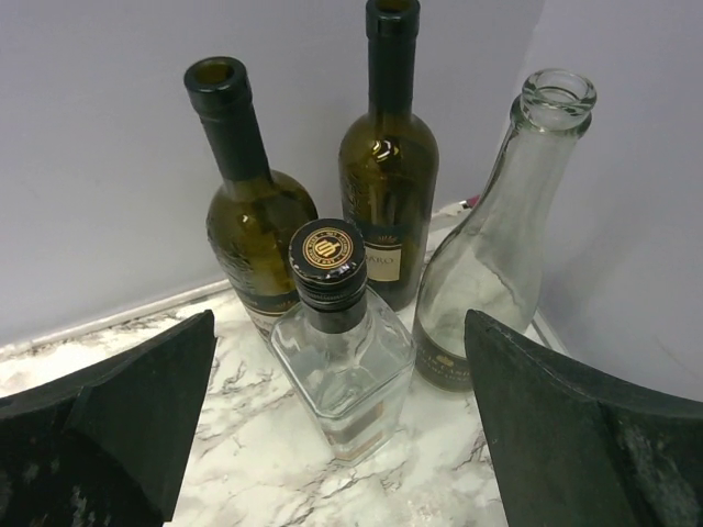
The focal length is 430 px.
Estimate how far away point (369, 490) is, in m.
0.36
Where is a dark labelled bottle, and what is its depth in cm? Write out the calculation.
Pixel: (389, 158)
Endpoints: (339, 155), (437, 155)
Size in the image = 437 - 339 = 98 px
True size ≈ 7.0 cm
Distance from the camera = focal length * true size / size in the image = 430 * 7.0 / 98 = 30.7 cm
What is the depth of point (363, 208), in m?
0.32
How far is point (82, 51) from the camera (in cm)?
26.7
